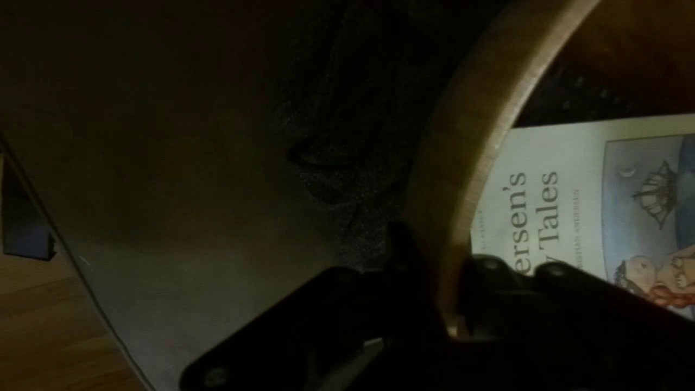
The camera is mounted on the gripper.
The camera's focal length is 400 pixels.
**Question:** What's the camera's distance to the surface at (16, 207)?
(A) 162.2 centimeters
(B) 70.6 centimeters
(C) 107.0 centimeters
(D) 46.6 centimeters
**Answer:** (B) 70.6 centimeters

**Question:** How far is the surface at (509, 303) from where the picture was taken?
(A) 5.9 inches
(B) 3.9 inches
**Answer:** (B) 3.9 inches

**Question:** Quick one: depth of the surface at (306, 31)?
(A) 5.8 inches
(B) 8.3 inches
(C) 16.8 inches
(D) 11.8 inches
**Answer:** (D) 11.8 inches

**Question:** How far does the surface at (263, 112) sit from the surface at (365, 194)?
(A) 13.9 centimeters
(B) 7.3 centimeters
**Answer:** (A) 13.9 centimeters

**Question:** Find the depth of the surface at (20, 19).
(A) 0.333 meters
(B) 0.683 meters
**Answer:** (A) 0.333 meters

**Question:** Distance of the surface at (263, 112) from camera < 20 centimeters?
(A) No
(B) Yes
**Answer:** (A) No

